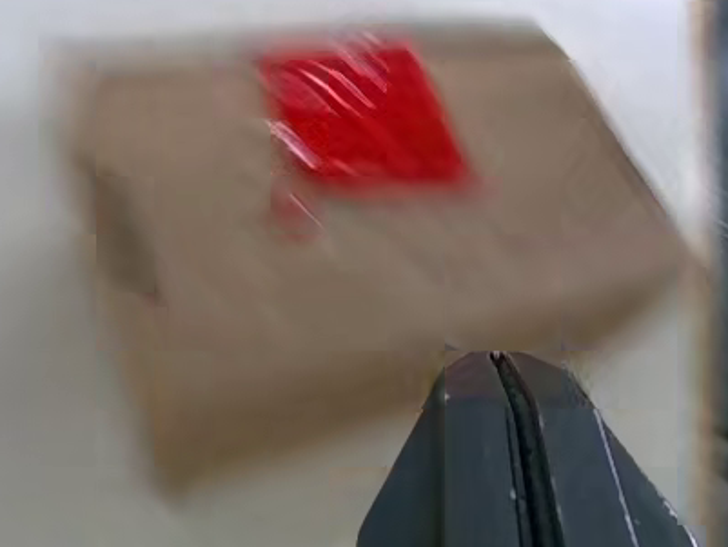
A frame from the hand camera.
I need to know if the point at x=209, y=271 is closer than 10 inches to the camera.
Yes
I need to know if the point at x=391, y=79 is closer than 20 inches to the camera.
Yes
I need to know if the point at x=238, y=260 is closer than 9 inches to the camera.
Yes
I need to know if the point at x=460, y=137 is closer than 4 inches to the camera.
No
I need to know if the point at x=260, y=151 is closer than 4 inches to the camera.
No
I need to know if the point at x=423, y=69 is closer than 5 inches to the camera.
No
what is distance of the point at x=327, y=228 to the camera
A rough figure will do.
6 inches
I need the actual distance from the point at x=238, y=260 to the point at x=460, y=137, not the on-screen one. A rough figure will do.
3 inches
